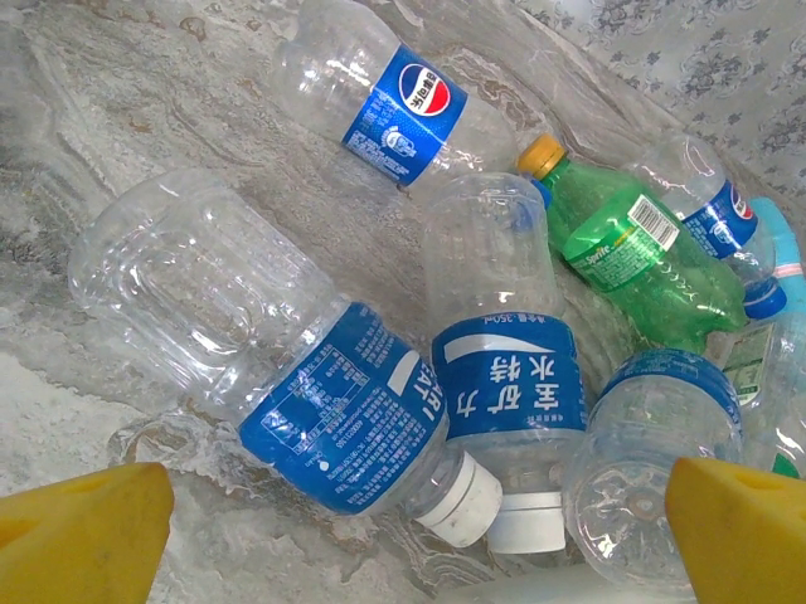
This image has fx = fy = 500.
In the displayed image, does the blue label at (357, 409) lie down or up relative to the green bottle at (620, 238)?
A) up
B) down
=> B
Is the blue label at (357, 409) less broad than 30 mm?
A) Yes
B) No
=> B
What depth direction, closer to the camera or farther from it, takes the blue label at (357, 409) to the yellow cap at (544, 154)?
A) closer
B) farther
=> B
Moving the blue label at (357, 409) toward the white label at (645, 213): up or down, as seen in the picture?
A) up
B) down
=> A
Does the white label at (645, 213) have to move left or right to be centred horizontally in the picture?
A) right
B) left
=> B
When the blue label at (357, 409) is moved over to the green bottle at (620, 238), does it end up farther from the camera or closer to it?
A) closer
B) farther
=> B
